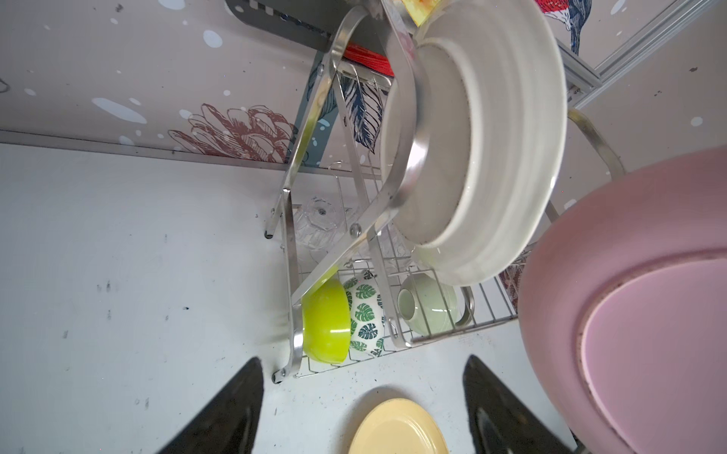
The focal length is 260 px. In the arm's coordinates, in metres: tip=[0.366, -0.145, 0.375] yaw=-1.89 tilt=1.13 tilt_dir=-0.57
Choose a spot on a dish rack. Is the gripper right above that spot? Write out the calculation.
Dish rack: at (411, 129)
Spot straight below the gripper: (240, 402)
Offset right in the picture ≈ 0.014 m
Offset up in the picture ≈ 0.101 m
Picture right, in the arm's axes = (cos(yaw), sin(yaw)) = (cos(-1.89), sin(-1.89)) = (-0.314, -0.949)
Picture up, in the arm's axes = (-sin(yaw), cos(yaw)) = (0.949, -0.314)
Move = offset right × picture right + offset up × picture up = 0.014 × (-0.314, -0.949) + 0.101 × (0.949, -0.314) = (0.091, -0.045) m
New position = tip + move = (0.366, -0.145) + (0.091, -0.045) = (0.457, -0.190) m
Distance to move = √(0.091² + (-0.045)²) = 0.102 m
Lined up (within 0.02 m)? 0.102 ≥ 0.02, so no
